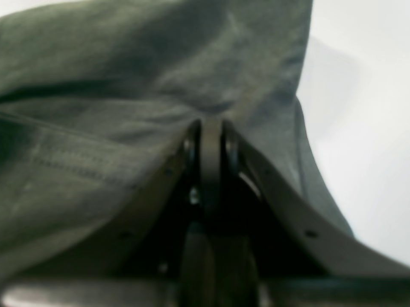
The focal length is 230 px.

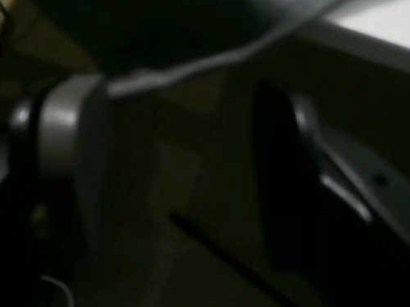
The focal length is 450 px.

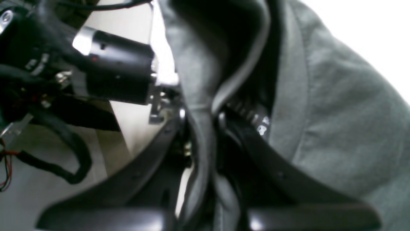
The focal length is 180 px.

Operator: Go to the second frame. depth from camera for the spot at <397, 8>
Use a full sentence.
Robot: Judging by eye, the spot at <397, 8> is 12.3 cm from the camera.
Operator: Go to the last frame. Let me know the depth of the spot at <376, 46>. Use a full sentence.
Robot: The scene depth at the spot at <376, 46> is 16.6 cm.
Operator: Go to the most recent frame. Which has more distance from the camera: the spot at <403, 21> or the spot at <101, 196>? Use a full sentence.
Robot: Out of the spot at <101, 196> and the spot at <403, 21>, the one further from the camera is the spot at <403, 21>.
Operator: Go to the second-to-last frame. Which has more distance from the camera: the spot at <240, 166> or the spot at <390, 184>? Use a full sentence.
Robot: For the spot at <390, 184> versus the spot at <240, 166>, the deeper object is the spot at <240, 166>.
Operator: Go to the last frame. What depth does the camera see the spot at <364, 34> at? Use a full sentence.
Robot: The photo places the spot at <364, 34> at a depth of 17.2 cm.
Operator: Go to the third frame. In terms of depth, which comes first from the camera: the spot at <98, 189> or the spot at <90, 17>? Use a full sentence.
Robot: Of the spot at <98, 189> and the spot at <90, 17>, nearest the camera position is the spot at <98, 189>.
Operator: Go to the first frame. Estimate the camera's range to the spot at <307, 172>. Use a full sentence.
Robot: The photo places the spot at <307, 172> at a depth of 12.5 cm.
